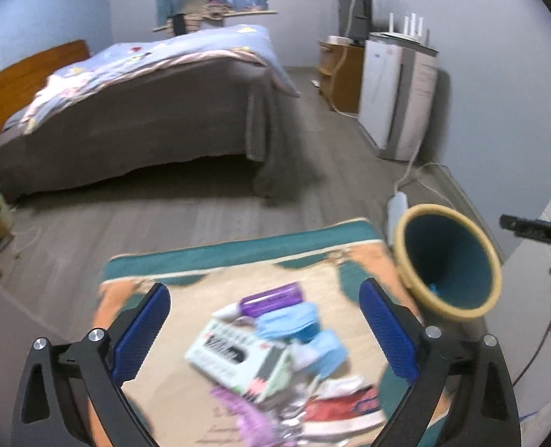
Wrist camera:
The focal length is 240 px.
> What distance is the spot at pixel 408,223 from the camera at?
40.2 centimeters or so.
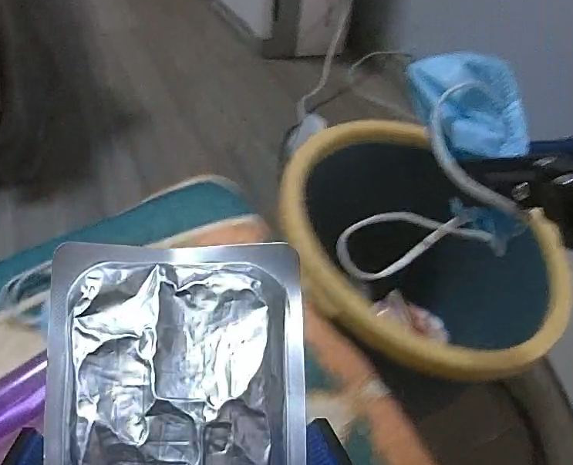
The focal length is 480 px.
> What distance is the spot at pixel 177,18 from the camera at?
120.4 centimeters or so.
